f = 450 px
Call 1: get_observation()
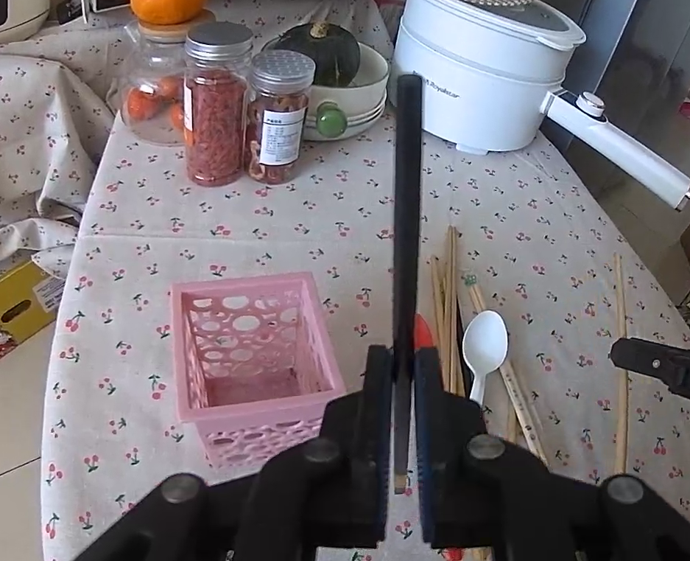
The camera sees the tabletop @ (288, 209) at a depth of 16.5 inches.
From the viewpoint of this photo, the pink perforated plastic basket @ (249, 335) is 10.5 inches away.
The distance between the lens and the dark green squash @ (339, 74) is 17.8 inches.
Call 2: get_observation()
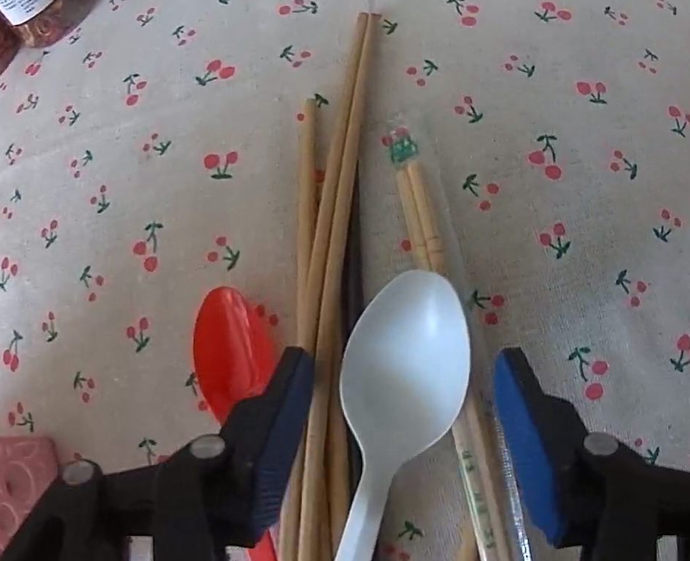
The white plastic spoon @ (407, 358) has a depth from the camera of 4.8 inches.
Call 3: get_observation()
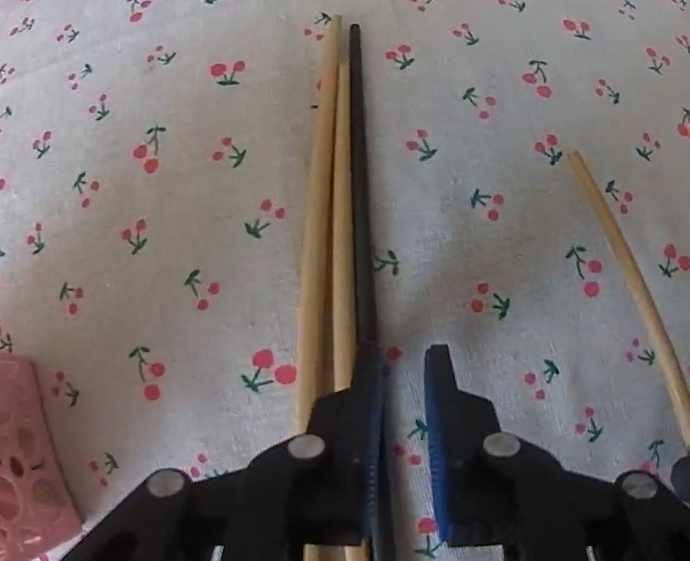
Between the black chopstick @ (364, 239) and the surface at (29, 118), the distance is 6.2 inches.
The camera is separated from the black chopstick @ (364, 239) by 5.5 inches.
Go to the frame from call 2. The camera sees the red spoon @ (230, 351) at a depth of 5.5 inches.
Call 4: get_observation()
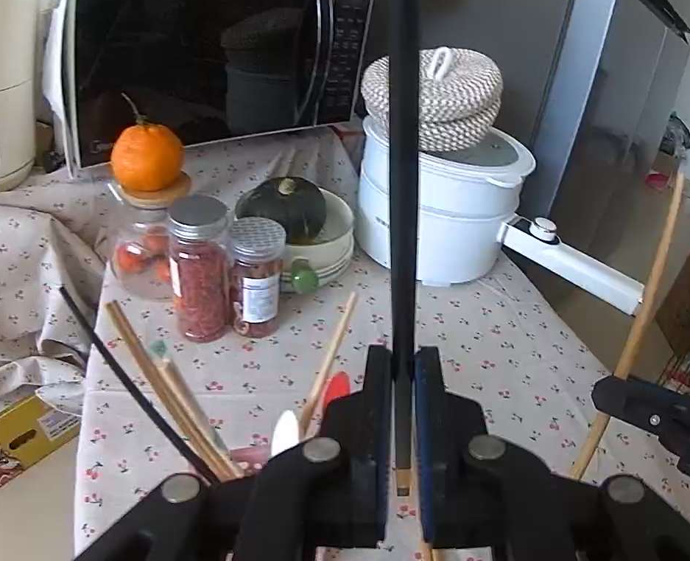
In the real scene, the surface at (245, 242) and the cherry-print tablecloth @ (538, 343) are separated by 14.7 inches, point to point.
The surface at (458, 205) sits 20.3 inches from the camera.
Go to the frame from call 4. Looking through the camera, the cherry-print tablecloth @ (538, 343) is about 21.0 inches away.
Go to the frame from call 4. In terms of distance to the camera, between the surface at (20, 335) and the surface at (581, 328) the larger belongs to the surface at (581, 328).
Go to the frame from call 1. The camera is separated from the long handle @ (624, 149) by 16.8 inches.
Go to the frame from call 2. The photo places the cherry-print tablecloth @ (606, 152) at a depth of 5.7 inches.
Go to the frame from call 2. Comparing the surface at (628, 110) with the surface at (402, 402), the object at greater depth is the surface at (628, 110).
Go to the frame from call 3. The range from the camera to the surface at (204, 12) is 6.3 inches.
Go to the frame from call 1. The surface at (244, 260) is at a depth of 14.6 inches.
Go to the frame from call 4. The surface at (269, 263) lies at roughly 17.6 inches from the camera.
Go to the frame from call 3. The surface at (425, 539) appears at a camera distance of 4.9 inches.
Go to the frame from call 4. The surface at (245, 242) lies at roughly 16.8 inches from the camera.
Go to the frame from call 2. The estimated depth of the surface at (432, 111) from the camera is 6.1 inches.
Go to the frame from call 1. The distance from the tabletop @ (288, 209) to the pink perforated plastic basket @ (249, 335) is 7.1 inches.
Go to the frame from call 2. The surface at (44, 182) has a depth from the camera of 6.7 inches.
